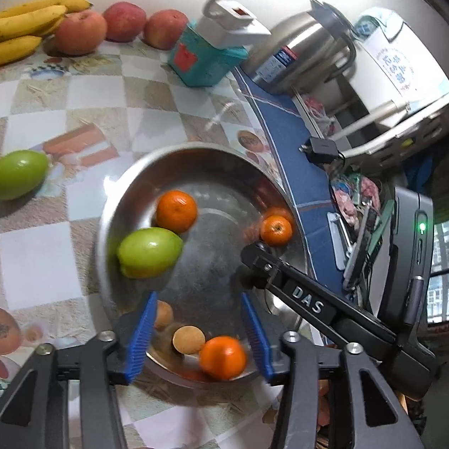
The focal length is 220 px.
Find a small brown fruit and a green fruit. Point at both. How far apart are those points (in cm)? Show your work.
Small brown fruit: pixel (188, 339), depth ≈ 16.4 cm
Green fruit: pixel (150, 251), depth ≈ 15.3 cm
Gap across the image ≈ 7.7 cm
Depth gap = 16.4 - 15.3 = 1.1 cm
Total distance = √(gap across the image² + depth gap²) = √(7.7² + 1.1²) = 7.8 cm
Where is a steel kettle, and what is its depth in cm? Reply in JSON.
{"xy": [303, 64], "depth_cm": 30.7}
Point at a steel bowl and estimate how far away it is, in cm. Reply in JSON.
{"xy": [108, 214], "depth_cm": 14.5}
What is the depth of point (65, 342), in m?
0.134
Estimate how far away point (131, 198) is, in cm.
16.7
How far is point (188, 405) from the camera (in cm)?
16.6
